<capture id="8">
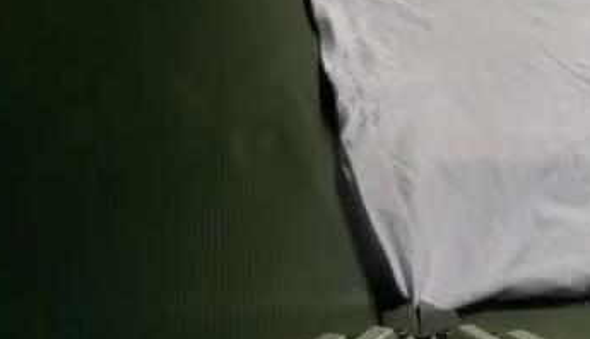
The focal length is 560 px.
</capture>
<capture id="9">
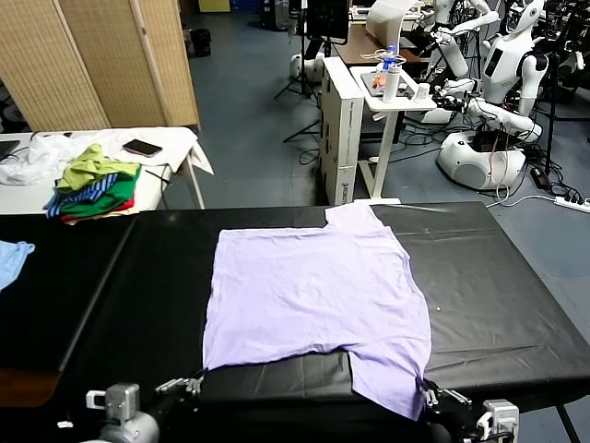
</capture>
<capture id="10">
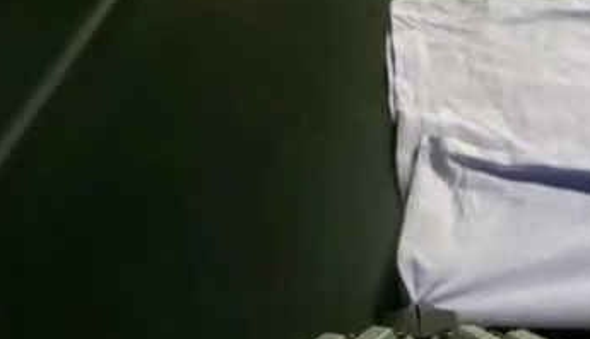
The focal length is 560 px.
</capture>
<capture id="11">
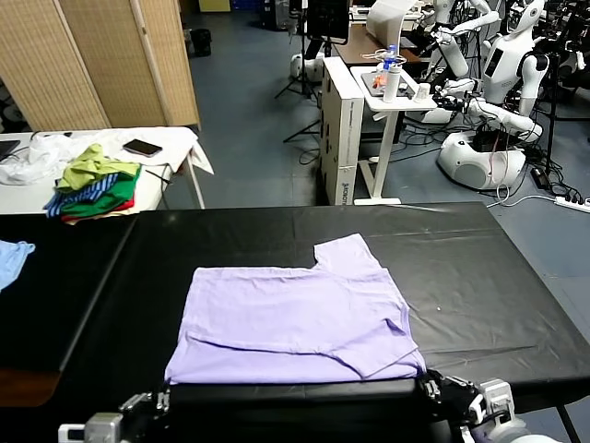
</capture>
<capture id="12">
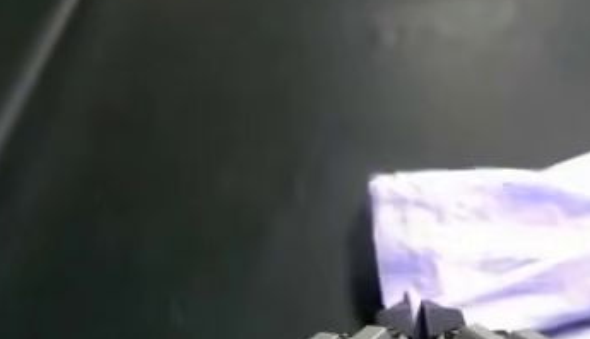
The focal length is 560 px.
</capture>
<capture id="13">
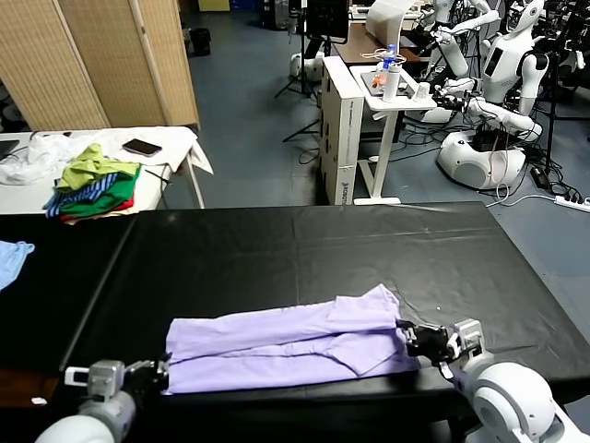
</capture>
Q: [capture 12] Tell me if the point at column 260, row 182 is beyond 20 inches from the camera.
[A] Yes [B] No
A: [B] No
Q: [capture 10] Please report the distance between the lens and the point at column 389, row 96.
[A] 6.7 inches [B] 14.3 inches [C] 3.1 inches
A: [B] 14.3 inches
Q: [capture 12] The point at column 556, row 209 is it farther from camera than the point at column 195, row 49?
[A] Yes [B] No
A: [B] No
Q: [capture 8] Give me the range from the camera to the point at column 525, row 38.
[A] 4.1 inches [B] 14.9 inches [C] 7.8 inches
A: [B] 14.9 inches
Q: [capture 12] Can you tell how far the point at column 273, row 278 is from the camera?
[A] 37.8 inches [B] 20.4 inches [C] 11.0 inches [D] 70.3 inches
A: [C] 11.0 inches
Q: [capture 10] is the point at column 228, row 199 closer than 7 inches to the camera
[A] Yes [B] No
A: [B] No
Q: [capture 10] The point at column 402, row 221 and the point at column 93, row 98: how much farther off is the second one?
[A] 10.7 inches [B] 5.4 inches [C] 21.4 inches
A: [B] 5.4 inches
